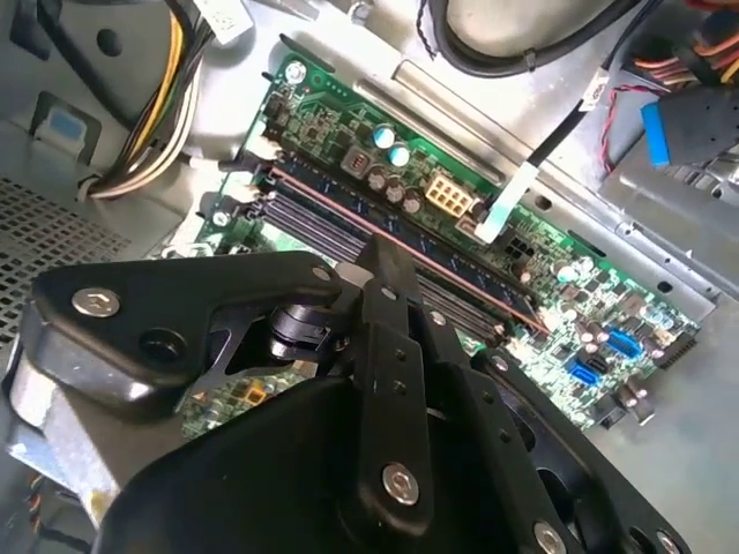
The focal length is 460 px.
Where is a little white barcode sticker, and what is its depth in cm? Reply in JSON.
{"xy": [596, 87], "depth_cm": 16.6}
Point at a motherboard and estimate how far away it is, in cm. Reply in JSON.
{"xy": [352, 173], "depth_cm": 19.3}
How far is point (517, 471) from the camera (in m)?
0.074
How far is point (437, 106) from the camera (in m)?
0.200
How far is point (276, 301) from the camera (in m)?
0.098
